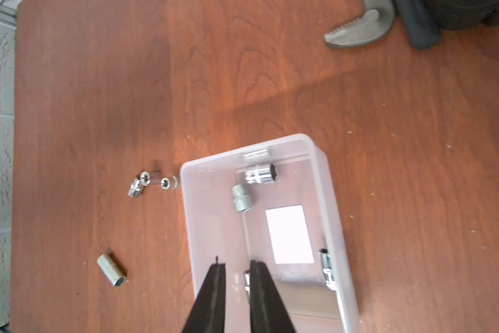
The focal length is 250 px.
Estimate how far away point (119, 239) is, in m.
0.350
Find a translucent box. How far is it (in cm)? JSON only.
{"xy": [193, 227], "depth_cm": 19.5}
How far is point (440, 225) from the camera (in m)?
0.170
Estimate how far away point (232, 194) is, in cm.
24.3
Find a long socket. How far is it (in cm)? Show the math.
Position in the image: (111, 270)
Opposite edges: (101, 255), (121, 284)
Apparent span = sqrt((121 - 101)**2 + (284 - 255)**2) = 35 px
Real span ~ 5.1 cm
Depth = focal length * real span / apparent span = 250 * 5.1 / 35 = 36.4 cm
